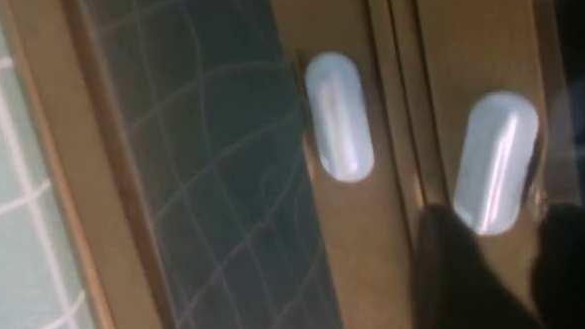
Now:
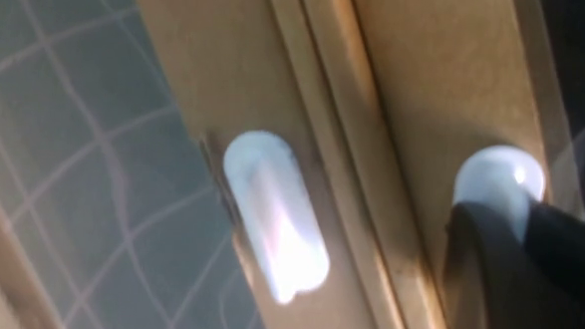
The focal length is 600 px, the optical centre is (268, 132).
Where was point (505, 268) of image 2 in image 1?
on the gripper
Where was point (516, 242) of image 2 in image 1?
on the gripper
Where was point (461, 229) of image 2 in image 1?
on the gripper
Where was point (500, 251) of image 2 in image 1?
on the gripper
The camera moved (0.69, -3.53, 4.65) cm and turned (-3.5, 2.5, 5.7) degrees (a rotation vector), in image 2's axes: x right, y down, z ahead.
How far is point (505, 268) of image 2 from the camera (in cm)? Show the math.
Same point in image 1: it moves with the camera, so can't triangulate
Estimated depth ≈ 7.8 cm
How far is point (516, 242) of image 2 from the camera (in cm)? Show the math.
Same point in image 1: it moves with the camera, so can't triangulate
Estimated depth ≈ 8.9 cm
